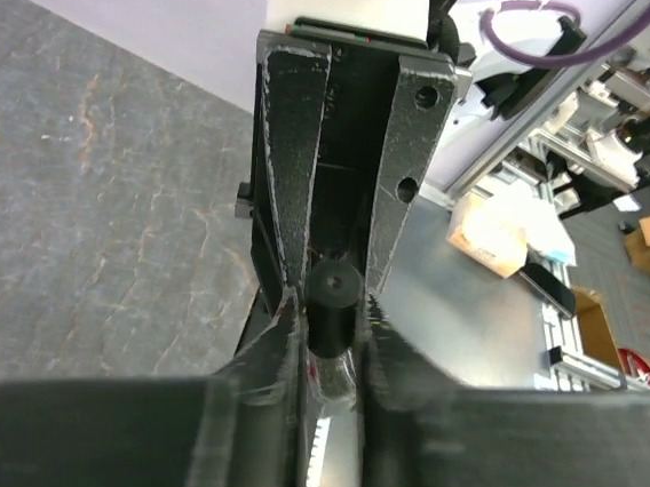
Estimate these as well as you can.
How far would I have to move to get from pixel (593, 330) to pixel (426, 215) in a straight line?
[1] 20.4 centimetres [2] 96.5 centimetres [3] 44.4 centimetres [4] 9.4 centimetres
[2] 96.5 centimetres
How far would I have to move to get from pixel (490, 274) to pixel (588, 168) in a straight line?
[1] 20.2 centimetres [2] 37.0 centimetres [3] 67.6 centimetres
[3] 67.6 centimetres
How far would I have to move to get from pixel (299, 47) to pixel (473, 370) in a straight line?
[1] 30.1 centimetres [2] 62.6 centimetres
[2] 62.6 centimetres
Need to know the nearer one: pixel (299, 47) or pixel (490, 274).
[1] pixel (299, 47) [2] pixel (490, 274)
[1] pixel (299, 47)
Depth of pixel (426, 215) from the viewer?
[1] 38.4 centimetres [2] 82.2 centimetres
[2] 82.2 centimetres
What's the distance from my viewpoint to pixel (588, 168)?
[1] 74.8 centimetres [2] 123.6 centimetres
[2] 123.6 centimetres
